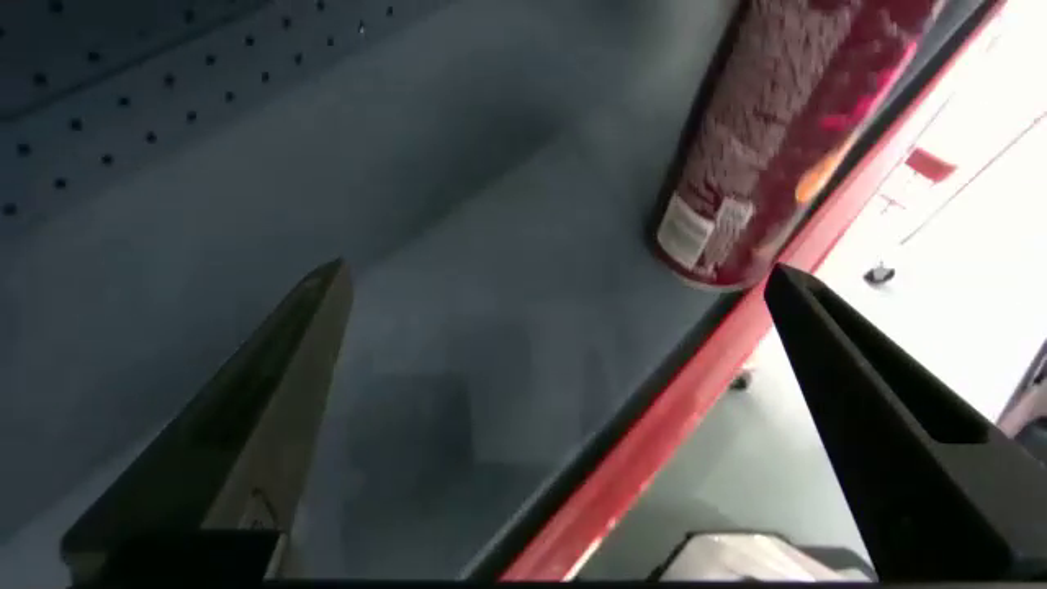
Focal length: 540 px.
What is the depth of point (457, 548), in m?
0.21
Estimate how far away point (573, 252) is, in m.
0.28
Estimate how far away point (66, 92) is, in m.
0.26
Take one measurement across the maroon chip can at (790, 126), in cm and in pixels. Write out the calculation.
Physical size ≈ 5.5 cm
Endpoints: (719, 81), (840, 159)
Apparent size = √((840 - 719)² + (159 - 81)²) = 144 px
